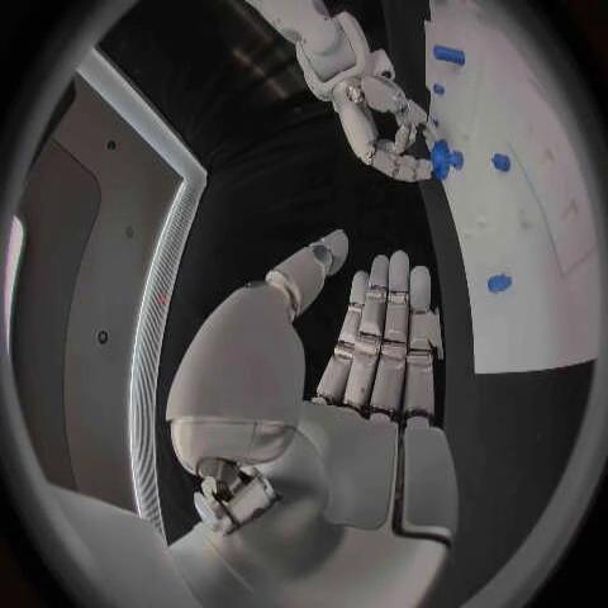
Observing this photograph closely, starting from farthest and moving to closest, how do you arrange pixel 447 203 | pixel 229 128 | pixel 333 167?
pixel 229 128, pixel 333 167, pixel 447 203

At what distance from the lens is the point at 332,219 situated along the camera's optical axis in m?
0.773

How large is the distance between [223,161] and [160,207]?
0.702 m

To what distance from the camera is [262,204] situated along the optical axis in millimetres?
989

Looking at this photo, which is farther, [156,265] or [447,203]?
[156,265]

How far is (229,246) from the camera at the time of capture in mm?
1013

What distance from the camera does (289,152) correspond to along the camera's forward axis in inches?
40.59

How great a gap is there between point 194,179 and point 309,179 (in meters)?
1.288

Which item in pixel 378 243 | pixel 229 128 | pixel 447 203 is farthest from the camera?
pixel 229 128

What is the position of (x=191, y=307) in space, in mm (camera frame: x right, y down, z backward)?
(-793, 19, -1025)

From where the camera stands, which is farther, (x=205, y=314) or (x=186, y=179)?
(x=186, y=179)

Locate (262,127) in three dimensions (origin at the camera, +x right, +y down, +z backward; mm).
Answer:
(-369, -1176, -1118)

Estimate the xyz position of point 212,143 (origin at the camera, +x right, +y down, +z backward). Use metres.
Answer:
(-0.920, -1.241, -1.241)

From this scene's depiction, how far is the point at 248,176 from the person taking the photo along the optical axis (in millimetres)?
1143

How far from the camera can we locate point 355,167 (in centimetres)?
79.3

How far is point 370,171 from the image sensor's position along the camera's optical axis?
0.748 meters

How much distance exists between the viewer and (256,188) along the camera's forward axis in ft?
3.486

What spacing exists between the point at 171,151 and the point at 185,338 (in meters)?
1.414

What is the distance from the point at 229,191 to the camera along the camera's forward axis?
1.197 meters

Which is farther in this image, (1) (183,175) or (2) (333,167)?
(1) (183,175)

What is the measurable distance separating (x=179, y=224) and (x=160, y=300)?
22.23 inches

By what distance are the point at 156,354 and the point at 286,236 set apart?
1241 mm

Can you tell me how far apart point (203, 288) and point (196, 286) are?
0.085 meters
